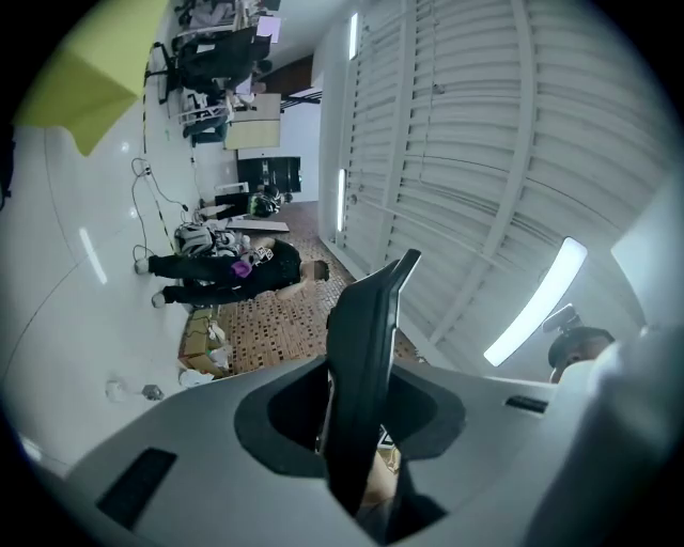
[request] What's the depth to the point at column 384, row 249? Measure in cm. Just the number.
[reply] 271.2
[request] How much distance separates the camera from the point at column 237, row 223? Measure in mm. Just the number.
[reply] 4122
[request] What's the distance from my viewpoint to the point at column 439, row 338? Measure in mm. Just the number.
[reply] 1856
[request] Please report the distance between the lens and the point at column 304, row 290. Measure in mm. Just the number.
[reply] 2629
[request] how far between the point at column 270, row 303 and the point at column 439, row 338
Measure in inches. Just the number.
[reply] 95.6
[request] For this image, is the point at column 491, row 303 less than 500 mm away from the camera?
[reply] No
